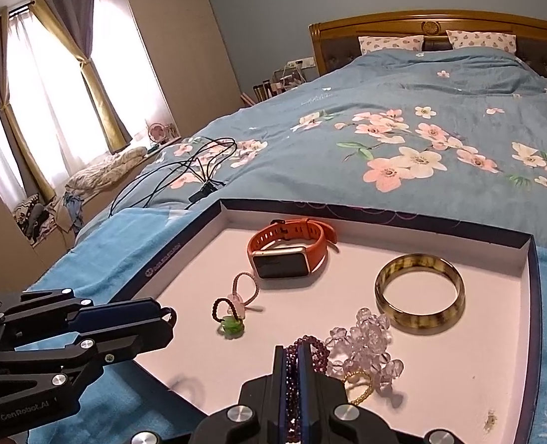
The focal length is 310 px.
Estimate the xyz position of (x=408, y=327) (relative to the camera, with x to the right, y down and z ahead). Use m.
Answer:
(0.083, 0.062, 0.166)

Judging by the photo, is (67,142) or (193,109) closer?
(67,142)

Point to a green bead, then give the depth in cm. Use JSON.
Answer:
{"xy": [232, 318], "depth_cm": 20.7}

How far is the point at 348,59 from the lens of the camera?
195.8cm

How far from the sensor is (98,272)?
1.159 feet

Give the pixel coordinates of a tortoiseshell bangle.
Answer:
[420, 301]

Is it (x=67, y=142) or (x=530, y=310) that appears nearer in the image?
(x=530, y=310)

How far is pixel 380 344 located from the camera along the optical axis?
0.156 m

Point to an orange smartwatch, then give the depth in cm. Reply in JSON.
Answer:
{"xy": [288, 254], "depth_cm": 22.5}

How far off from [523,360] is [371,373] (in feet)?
0.298

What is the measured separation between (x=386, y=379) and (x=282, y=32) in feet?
8.871

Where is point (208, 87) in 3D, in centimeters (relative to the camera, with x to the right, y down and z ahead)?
(-59.3, -125.1, 256.8)

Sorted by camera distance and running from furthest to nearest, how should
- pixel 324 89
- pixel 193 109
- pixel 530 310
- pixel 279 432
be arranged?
pixel 193 109, pixel 324 89, pixel 530 310, pixel 279 432

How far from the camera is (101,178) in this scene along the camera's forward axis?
1966 mm

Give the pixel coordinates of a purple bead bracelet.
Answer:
(294,383)

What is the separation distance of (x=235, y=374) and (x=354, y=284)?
10.4 cm

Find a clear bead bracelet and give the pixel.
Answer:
(365, 343)

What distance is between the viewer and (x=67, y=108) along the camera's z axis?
1.964 meters

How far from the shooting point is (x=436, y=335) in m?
0.155

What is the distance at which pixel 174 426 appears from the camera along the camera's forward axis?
0.153 metres

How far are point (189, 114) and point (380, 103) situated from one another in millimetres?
2061

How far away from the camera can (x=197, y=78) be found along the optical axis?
2474mm
